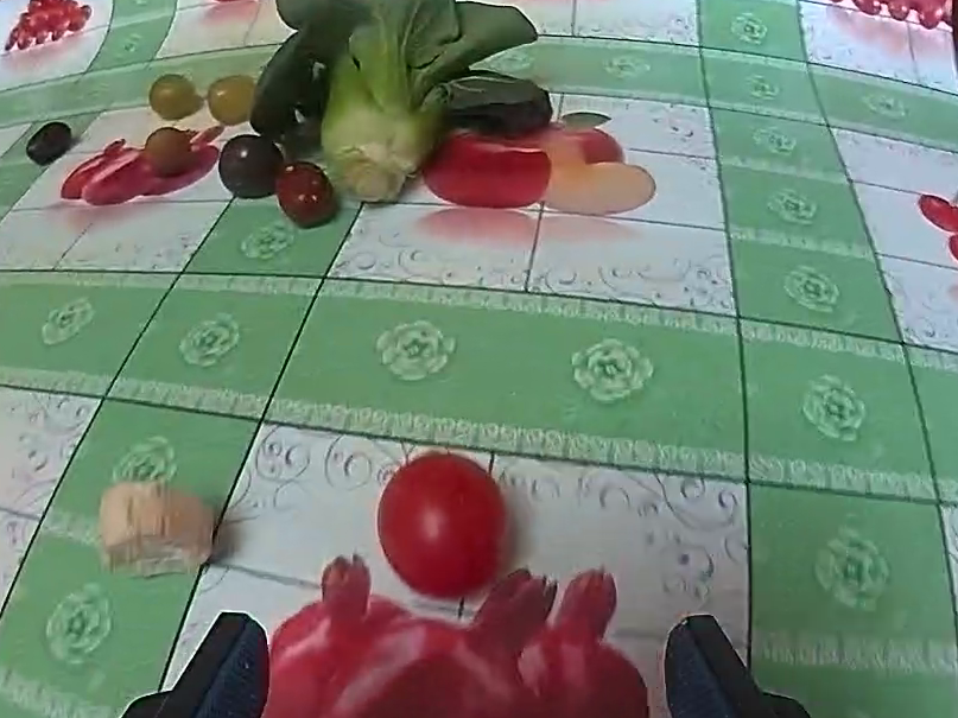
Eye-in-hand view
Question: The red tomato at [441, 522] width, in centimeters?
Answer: My estimate is 2.9 cm.

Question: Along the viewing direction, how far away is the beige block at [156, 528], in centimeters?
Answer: About 15.4 cm.

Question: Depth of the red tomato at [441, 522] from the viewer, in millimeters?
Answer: The camera is 151 mm from the red tomato at [441, 522].

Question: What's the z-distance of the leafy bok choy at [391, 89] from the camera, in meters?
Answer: It's about 0.248 m away.

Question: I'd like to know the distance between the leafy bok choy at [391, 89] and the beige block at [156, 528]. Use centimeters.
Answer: Roughly 18.1 cm in a straight line.

